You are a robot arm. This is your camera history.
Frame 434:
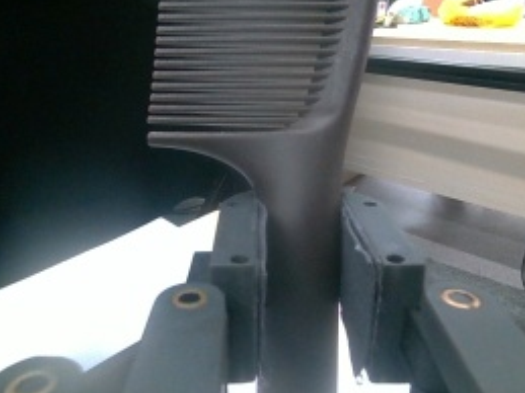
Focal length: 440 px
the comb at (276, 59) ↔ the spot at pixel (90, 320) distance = 38.3 cm.
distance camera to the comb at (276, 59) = 8.0 cm.
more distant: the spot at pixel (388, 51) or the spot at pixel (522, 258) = The spot at pixel (522, 258).
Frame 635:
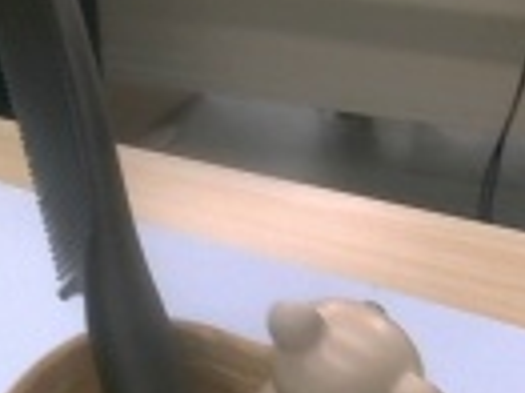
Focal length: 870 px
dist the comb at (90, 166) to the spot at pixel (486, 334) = 18.1 cm.
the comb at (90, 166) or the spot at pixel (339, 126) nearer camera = The comb at (90, 166).
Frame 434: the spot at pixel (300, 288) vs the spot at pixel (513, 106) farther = The spot at pixel (513, 106).
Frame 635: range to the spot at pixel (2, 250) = 37.8 cm.
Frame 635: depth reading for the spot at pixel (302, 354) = 15.6 cm.
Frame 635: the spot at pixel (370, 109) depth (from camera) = 157.5 cm.
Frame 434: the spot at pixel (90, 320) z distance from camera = 39.9 cm.
